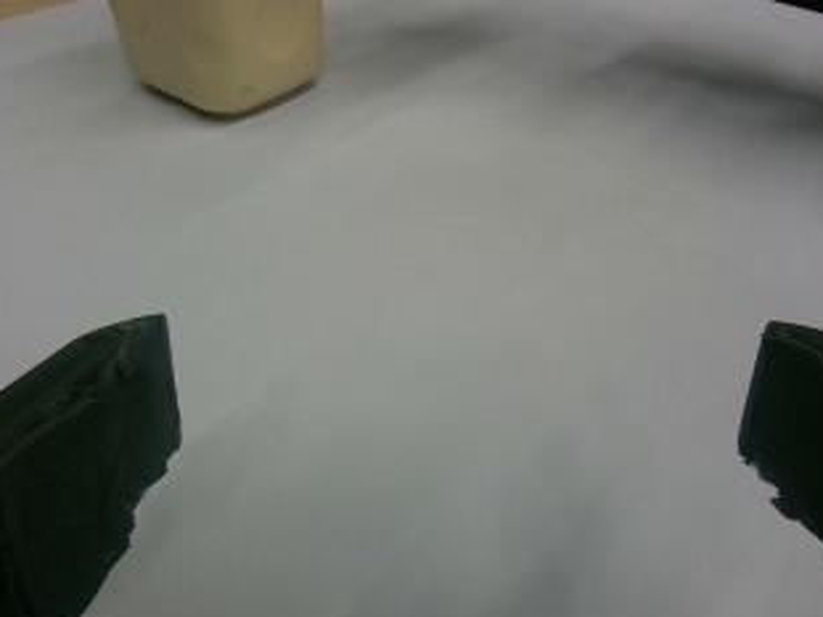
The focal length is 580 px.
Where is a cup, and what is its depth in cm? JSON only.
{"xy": [218, 48], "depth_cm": 25.5}
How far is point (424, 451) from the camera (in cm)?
16.7
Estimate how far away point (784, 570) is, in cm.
15.1
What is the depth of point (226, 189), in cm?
24.6
